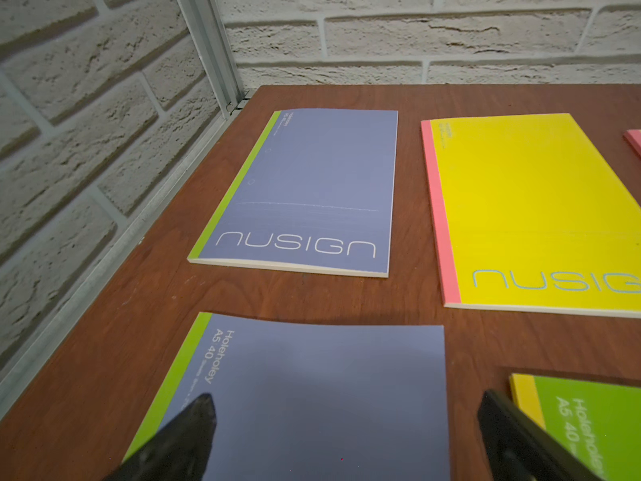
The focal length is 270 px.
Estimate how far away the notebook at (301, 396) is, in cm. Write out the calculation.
Actual span ≈ 16.0 cm
Edges: (155, 396), (446, 396)
Apparent span = 446 - 155 = 291 px
Depth = focal length * actual span / apparent span = 270 * 16.0 / 291 = 14.8 cm
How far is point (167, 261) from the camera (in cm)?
21.1
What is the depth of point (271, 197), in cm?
24.3
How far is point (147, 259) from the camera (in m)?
0.213
